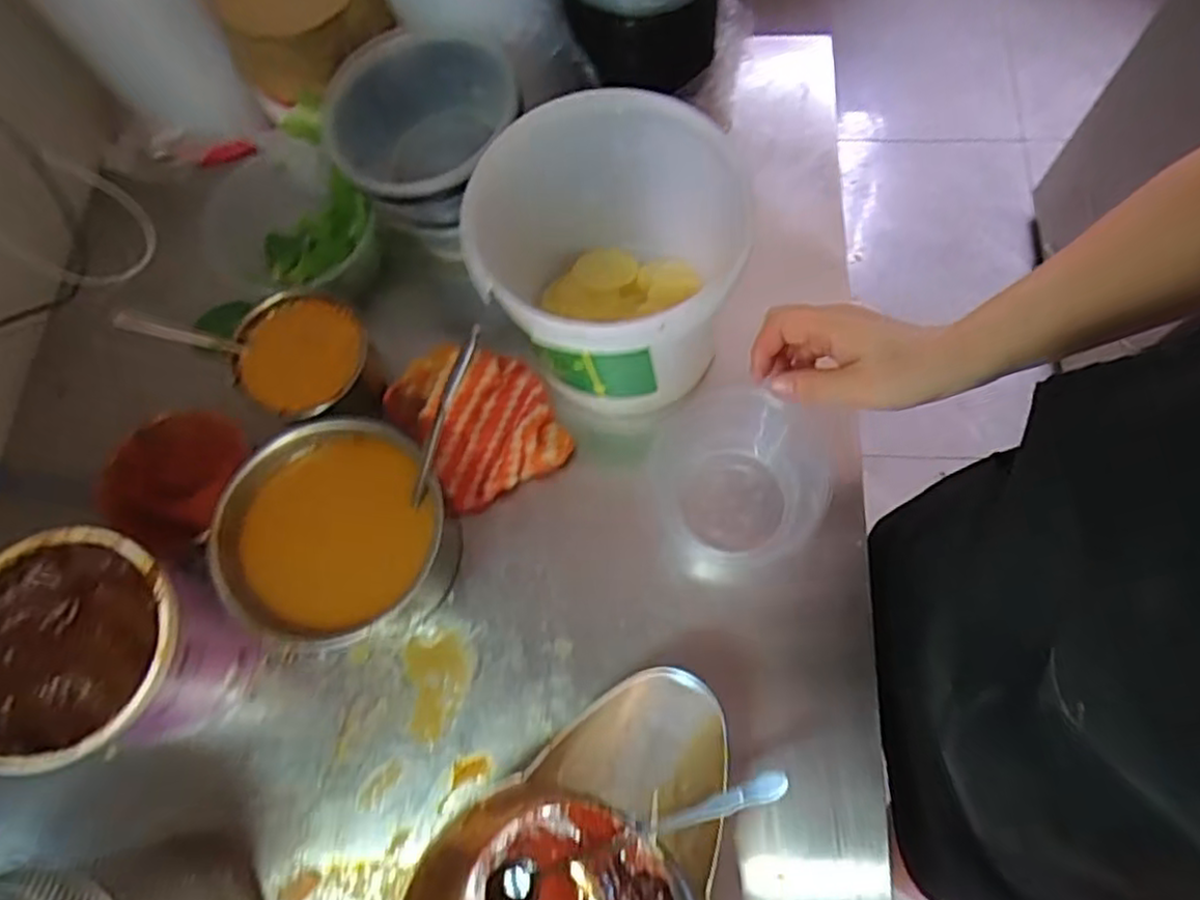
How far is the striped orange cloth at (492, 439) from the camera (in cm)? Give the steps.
Opposite edges: (437, 347), (514, 489)
Real span ≈ 14.8 cm
Span in pixels = sqrt((514 - 437)^2 + (489 - 347)^2) = 162 px
Focal length ≈ 720 px
Depth = focal length * real span / span in pixels = 720 * 14.8 / 162 = 65.8 cm
